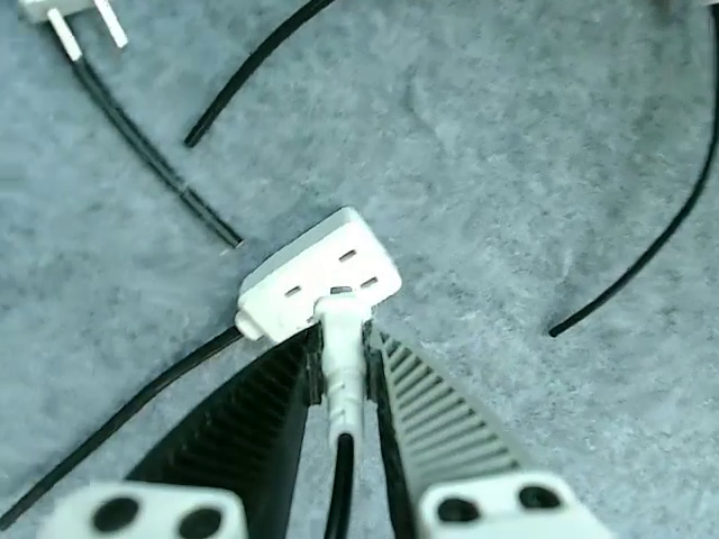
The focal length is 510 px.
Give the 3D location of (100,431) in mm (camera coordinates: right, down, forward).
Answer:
(-98, 61, 192)

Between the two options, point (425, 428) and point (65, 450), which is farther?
point (65, 450)

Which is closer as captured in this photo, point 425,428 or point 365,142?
point 425,428

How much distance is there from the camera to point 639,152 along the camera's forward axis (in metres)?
0.18

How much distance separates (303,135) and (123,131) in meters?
0.06

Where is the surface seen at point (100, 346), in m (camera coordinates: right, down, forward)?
(-0.093, 0.027, 0.182)

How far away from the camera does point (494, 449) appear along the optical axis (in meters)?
0.09

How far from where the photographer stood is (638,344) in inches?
8.31

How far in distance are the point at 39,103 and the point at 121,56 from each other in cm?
2.9

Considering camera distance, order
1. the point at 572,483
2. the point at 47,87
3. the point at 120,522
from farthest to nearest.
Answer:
the point at 572,483 > the point at 47,87 > the point at 120,522

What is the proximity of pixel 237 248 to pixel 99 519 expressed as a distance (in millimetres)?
113

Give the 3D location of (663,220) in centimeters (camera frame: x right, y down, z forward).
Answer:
(11.5, -1.9, 19.3)

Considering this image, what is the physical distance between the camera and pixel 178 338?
0.606 ft

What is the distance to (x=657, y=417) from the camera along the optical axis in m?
0.23

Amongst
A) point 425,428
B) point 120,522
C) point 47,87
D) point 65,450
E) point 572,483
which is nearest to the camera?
point 120,522

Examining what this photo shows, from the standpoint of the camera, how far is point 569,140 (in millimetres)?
177

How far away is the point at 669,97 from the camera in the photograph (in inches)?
6.98

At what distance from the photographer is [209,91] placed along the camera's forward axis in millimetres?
157

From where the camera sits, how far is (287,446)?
96mm

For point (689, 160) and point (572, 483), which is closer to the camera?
point (689, 160)

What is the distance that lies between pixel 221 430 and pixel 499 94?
5.36 inches

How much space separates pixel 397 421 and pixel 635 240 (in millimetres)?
145
